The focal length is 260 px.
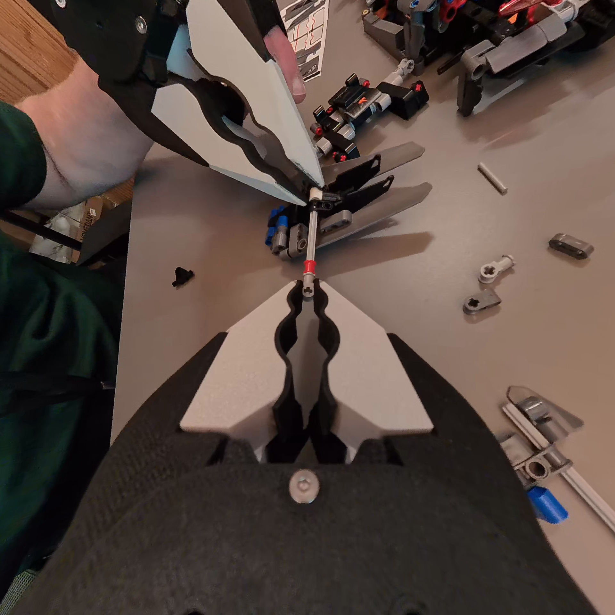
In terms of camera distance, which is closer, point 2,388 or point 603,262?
point 603,262

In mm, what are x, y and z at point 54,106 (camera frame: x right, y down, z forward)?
(-265, -210, 270)

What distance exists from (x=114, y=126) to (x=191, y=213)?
120mm

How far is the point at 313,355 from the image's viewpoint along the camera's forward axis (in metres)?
0.163

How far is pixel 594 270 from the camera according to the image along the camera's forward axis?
0.115 meters

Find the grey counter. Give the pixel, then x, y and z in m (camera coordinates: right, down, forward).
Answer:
[432,349], at (0.065, 0.022, 0.134)

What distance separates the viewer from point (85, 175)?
1.039ft

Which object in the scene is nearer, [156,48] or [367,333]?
[367,333]

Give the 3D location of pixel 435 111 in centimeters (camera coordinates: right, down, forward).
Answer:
(8.9, -13.6, 17.9)

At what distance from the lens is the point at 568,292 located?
0.384 feet

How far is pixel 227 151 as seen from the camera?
0.505 ft

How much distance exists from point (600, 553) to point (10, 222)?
93.5 centimetres

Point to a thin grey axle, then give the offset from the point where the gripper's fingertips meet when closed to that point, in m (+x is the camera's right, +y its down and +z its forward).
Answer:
(312,233), offset (0.002, -0.030, 0.003)

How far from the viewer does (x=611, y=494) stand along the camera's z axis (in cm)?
9.4

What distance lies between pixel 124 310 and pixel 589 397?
35.3 cm

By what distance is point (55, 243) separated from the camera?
1869mm

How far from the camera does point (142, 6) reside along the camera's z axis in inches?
4.84

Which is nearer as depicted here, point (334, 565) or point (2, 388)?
point (334, 565)

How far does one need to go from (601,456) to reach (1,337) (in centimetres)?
38.4
